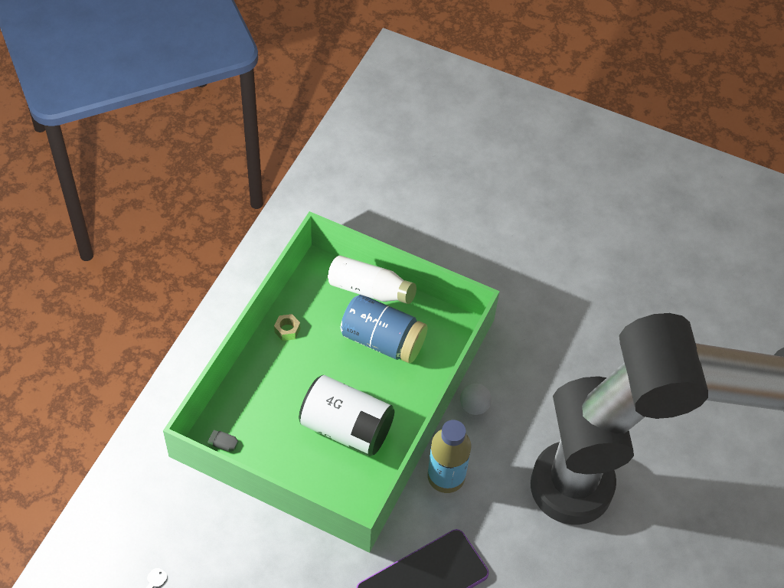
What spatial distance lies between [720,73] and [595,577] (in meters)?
1.79

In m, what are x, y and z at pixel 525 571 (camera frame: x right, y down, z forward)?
(0.171, 0.356, 1.700)

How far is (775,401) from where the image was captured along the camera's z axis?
1544mm

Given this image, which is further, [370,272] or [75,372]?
[75,372]

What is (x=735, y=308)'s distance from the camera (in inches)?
76.30

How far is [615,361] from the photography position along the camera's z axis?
1.88 metres

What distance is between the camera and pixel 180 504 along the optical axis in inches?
68.26

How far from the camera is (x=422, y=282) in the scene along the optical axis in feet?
6.27

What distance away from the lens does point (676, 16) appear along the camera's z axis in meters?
3.27

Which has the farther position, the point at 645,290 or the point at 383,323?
the point at 645,290

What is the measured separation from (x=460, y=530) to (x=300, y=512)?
210mm

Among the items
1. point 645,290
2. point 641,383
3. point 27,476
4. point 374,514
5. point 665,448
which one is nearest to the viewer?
point 641,383

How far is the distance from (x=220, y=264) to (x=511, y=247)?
98.3cm

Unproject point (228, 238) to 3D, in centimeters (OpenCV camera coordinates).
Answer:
(-35.0, -11.9, 284.2)

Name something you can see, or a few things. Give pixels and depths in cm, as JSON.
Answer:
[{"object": "nut", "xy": [284, 321], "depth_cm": 188.2}, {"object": "can", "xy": [346, 415], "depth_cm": 173.3}]

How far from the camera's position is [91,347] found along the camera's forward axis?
2.68m

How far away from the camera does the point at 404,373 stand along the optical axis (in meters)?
1.85

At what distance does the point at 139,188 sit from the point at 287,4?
2.131 feet
